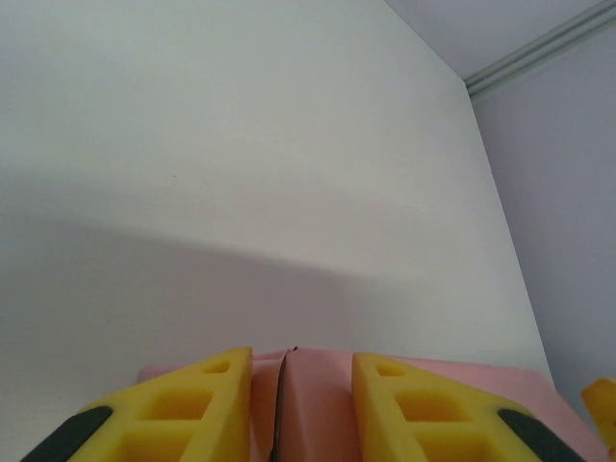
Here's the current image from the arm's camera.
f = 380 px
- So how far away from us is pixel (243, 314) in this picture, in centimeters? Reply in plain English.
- Around 19.9 centimeters.
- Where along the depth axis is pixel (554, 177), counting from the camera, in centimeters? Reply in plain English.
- Approximately 66.2 centimeters.
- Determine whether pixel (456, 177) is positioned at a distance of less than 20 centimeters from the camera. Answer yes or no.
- no
